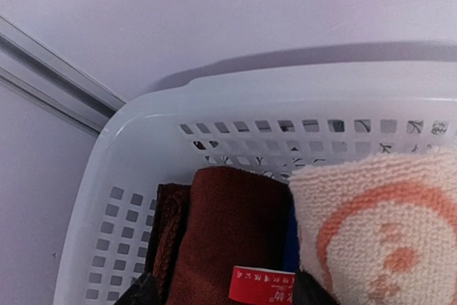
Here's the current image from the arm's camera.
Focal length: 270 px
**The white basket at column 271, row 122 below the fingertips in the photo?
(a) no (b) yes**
a

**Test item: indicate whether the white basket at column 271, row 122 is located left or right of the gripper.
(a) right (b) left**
a

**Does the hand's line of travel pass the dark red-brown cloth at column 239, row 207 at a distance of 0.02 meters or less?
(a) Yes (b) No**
a

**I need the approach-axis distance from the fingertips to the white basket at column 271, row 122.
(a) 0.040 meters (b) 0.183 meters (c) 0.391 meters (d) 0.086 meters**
a

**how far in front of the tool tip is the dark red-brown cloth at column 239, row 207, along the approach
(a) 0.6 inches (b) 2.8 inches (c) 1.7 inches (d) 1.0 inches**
c

